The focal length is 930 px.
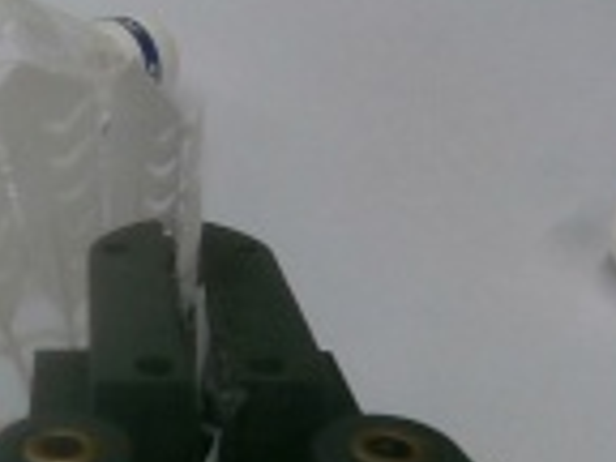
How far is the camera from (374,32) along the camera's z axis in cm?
30.1

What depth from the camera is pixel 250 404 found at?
0.077m

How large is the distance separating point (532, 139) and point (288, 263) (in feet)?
0.290

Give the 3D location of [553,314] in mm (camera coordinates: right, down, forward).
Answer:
(52, 18, 223)

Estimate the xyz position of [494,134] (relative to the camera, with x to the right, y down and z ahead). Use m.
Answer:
(0.048, -0.026, 0.271)

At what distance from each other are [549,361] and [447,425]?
1.24 inches

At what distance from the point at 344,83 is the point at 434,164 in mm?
40

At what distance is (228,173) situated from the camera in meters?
0.240

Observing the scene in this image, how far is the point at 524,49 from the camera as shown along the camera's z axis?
0.307 meters

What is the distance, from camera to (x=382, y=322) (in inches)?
8.31

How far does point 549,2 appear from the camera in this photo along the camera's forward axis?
1.092 ft

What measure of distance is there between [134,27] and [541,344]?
0.120 m

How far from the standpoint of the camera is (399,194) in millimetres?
245

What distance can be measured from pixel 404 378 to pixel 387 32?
0.452 ft

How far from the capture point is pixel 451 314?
0.710ft

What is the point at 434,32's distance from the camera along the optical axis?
30.7 centimetres

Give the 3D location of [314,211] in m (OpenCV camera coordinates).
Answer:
(0.000, -0.005, 0.234)
